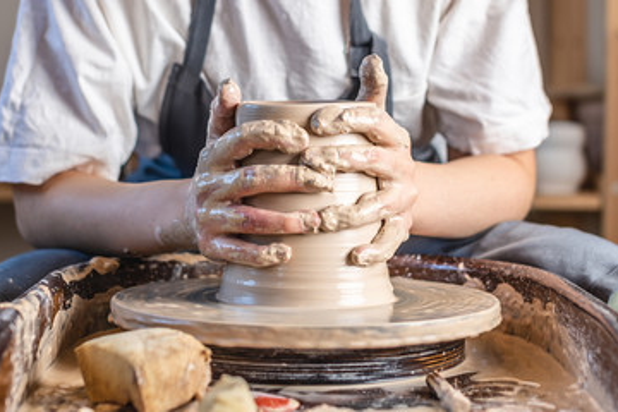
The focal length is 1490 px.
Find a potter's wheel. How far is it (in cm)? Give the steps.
Pixel: (318, 330)
Edges: (112, 320), (493, 327)
Size in the image = sqrt((493 - 112)^2 + (327 - 320)^2) = 381 px
Physical size: about 29.6 cm
Depth = focal length * physical size / size in the image = 1490 * 29.6 / 381 = 115.8 cm
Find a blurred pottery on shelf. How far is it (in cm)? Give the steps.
Pixel: (562, 160)
Edges: (555, 194), (569, 122)
Size in the image = sqrt((569 - 555)^2 + (194 - 122)^2) = 73 px
Physical size: about 10.4 cm
Depth = focal length * physical size / size in the image = 1490 * 10.4 / 73 = 212.3 cm
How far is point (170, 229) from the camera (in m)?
1.351
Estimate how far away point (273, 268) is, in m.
1.200
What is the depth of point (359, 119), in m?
1.180
